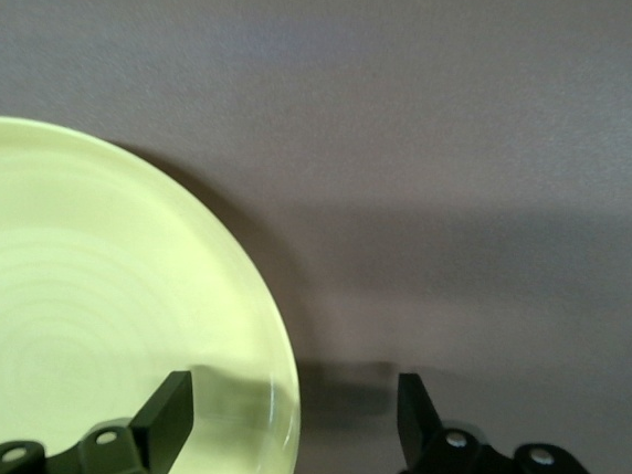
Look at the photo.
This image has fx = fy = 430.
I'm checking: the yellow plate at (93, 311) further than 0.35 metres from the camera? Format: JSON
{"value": false}
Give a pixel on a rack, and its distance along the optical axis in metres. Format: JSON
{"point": null, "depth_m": null}
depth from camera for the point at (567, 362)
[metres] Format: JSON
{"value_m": 0.150}
